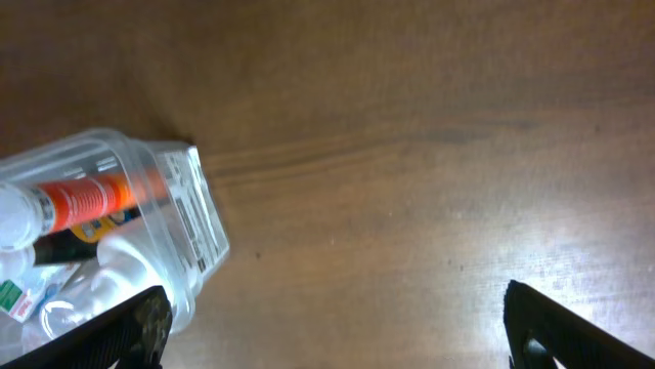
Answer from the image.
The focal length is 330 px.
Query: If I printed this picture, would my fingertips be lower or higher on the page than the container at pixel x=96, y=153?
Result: lower
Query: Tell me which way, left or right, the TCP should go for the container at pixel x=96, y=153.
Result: left
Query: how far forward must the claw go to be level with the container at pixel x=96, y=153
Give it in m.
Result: 0.117
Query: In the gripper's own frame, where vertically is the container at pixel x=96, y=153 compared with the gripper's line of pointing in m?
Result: up: 0.005
